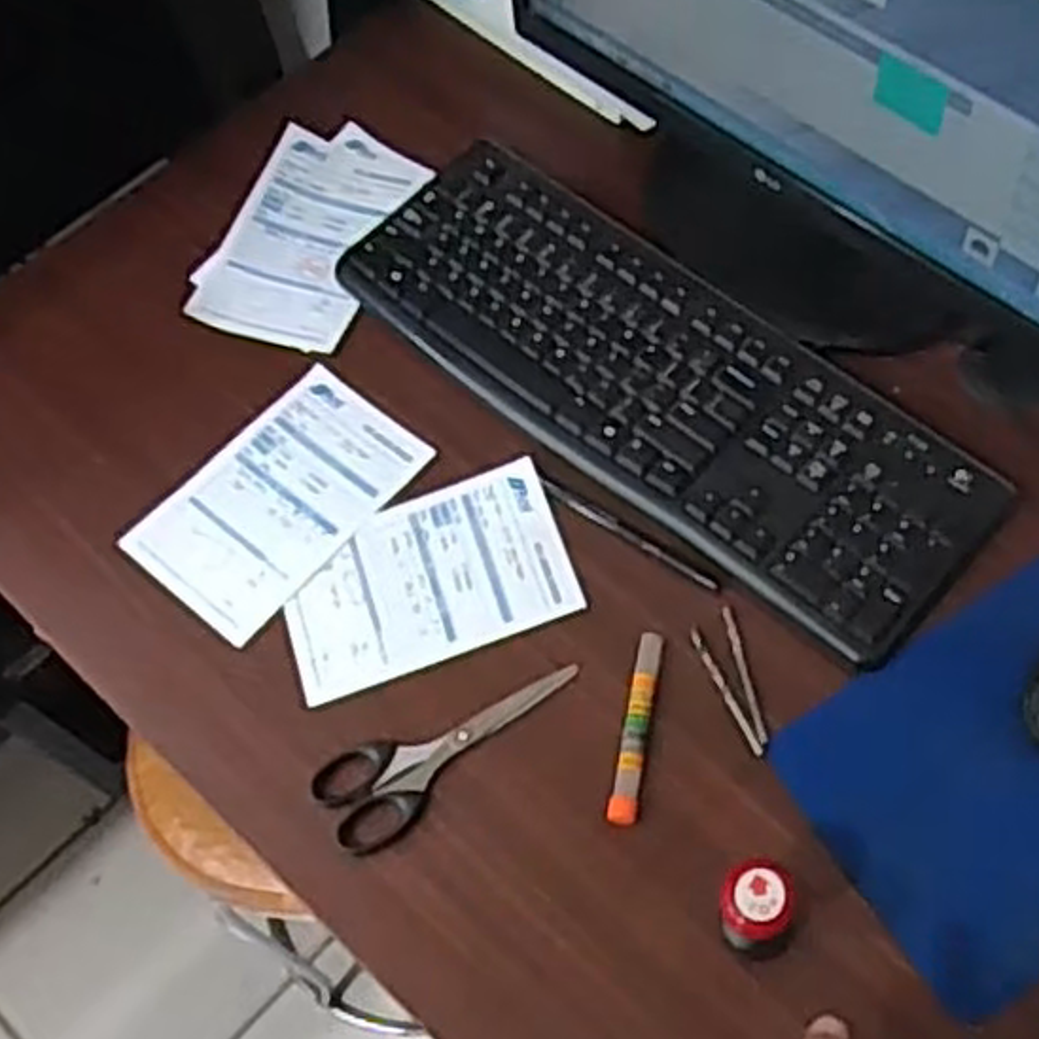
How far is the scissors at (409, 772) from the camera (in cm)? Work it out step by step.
Edges: (316, 801), (579, 668)
Actual span across the view ≈ 16.1 cm
Span in the image = √((579 − 316)² + (801 − 668)²) = 295 px
Focal length ≈ 1280 px
Distance = focal length × actual span ÷ span in the image = 1280 × 16.1 ÷ 295 = 69.9 cm
